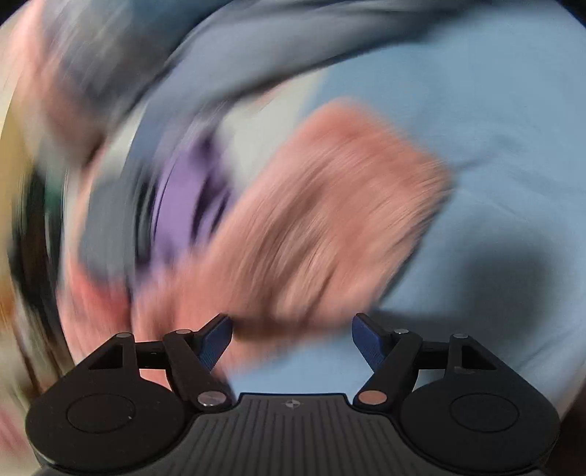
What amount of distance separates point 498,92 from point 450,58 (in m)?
0.048

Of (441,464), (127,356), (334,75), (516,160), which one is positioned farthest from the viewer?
(334,75)

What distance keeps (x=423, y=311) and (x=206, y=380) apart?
0.147 metres

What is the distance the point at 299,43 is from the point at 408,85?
10.2cm

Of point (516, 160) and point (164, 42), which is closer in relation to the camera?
point (516, 160)

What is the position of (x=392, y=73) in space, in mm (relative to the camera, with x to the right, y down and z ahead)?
(82, -149, 174)

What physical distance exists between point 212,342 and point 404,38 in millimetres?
258

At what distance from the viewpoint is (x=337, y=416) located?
52 mm

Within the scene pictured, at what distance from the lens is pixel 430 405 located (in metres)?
0.051

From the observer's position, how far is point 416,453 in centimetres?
3.9

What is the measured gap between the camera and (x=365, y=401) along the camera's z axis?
56 mm

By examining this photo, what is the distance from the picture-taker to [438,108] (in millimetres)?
158

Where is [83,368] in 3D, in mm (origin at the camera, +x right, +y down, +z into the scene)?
(-62, 33, 58)

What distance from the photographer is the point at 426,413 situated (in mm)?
49

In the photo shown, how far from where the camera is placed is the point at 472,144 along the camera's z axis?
145 mm

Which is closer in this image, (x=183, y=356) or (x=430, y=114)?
(x=183, y=356)

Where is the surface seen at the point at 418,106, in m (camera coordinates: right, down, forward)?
(0.095, -0.114, 0.167)

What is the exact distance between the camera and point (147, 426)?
44mm

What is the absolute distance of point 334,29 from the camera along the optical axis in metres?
0.165

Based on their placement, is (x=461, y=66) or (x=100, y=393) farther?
(x=461, y=66)

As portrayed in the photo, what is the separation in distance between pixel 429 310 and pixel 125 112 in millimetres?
646

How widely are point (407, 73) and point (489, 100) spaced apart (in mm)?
70

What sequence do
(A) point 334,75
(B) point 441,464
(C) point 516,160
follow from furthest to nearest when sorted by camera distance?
(A) point 334,75
(C) point 516,160
(B) point 441,464
